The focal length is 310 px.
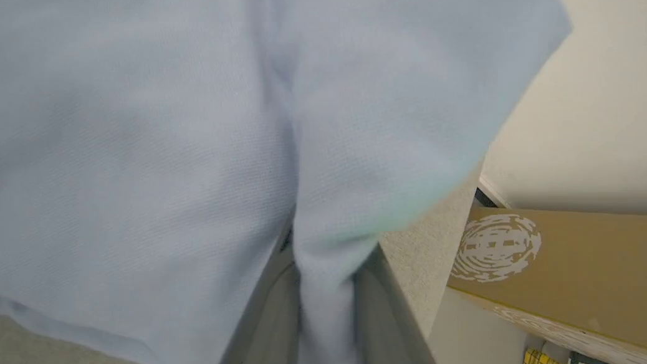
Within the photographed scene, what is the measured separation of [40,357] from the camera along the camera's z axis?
146 mm

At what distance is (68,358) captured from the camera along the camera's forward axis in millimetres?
151

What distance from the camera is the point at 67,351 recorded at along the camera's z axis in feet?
0.49

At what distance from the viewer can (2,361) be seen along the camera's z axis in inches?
5.47
